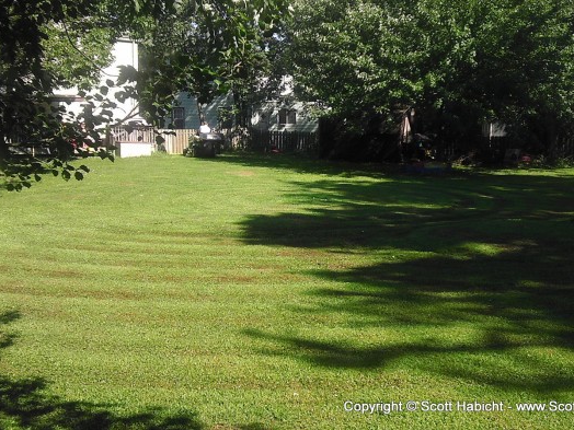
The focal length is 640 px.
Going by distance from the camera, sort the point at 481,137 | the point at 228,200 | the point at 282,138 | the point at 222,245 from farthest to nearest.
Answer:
the point at 282,138
the point at 481,137
the point at 228,200
the point at 222,245

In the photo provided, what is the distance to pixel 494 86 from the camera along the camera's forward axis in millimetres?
24930

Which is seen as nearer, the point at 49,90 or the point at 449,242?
the point at 49,90

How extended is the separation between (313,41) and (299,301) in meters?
26.6

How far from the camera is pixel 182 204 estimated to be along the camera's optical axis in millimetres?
15979

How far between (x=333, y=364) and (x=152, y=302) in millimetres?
2833

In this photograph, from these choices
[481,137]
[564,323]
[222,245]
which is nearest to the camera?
[564,323]

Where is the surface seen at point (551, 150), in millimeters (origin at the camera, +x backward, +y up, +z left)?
(-33967, 3430, -14042)

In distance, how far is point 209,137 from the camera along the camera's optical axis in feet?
123

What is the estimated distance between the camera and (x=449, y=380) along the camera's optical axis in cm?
522

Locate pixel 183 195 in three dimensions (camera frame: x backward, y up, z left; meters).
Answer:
(-17.64, 0.54, 2.84)

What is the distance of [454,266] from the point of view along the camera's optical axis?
9405 millimetres

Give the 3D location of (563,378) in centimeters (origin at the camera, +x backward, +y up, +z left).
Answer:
(-522, -133, -226)

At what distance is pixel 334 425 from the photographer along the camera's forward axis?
452cm

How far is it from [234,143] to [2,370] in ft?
132

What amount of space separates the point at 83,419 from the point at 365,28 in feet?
79.9

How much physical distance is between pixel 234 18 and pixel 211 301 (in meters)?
4.11

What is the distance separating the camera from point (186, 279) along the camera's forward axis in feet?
28.4

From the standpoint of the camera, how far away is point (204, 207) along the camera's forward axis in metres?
15.5

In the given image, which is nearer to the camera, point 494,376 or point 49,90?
point 49,90

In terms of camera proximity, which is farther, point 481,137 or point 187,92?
point 481,137

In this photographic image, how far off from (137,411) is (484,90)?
23.1 m

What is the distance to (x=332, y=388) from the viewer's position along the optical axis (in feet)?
16.8
